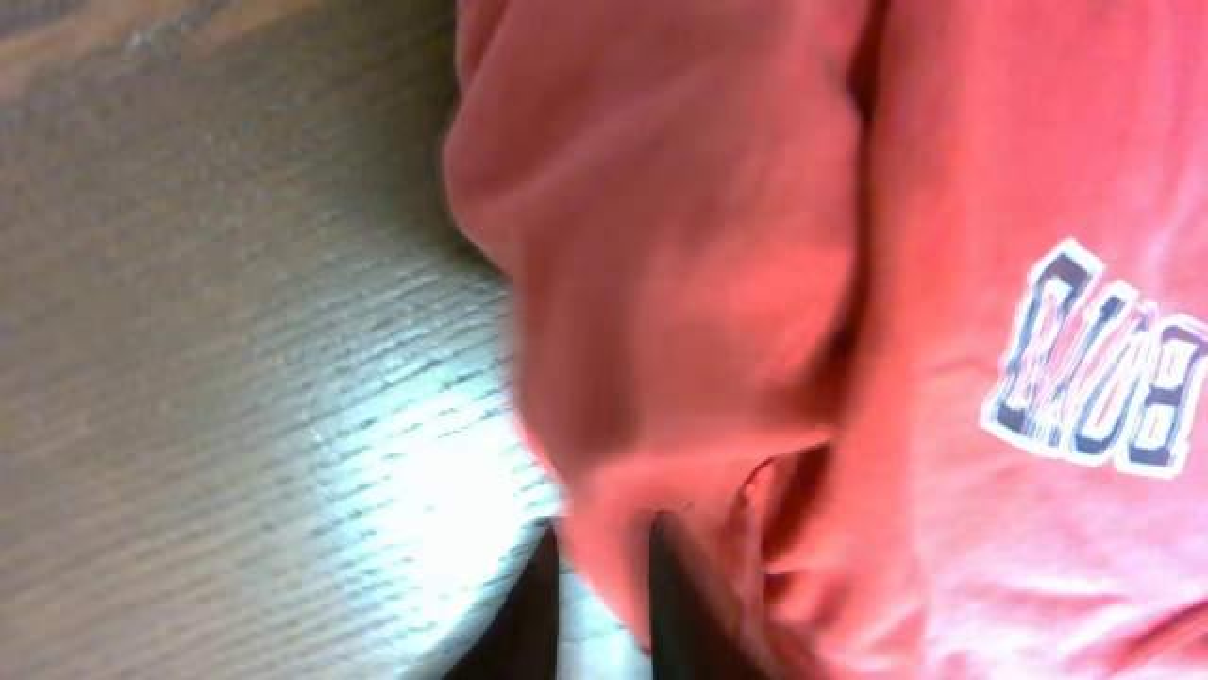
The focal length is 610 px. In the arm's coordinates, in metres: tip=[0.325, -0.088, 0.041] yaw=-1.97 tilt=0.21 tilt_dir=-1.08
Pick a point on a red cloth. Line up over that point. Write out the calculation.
Red cloth: pixel (718, 225)
Where the gripper would land: (580, 480)
Offset right in the image ~ 0.026 m
Offset up in the image ~ 0.049 m
Image right, in the arm's axes = (cos(yaw), sin(yaw)) = (cos(-1.97), sin(-1.97)) = (-0.389, -0.921)
Image up, in the arm's axes = (-sin(yaw), cos(yaw)) = (0.921, -0.389)
Move = offset right * image right + offset up * image up = 0.026 * (-0.389, -0.921) + 0.049 * (0.921, -0.389) = (0.035, -0.043) m
Goal = tip + move = (0.325, -0.088) + (0.035, -0.043) = (0.360, -0.131) m
Length of the move = sqrt(0.035**2 + (-0.043)**2) = 0.055 m
Lined up before moving (within 0.02 m)? 0.055 >= 0.02, so no
